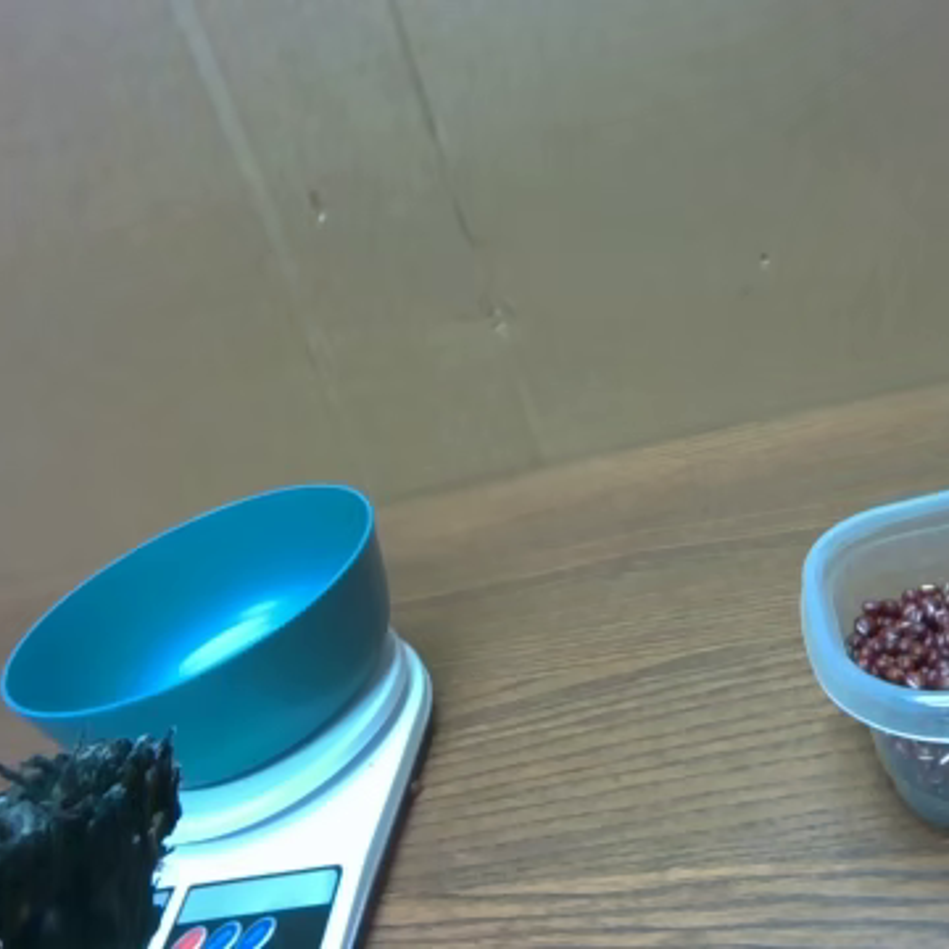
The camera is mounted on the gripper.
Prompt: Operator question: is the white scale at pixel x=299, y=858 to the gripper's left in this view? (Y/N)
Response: Y

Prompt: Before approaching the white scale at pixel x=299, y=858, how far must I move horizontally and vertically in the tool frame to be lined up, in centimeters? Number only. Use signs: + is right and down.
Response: -11.4, 20.0

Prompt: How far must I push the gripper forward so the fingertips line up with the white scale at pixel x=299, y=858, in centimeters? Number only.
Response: 16.3

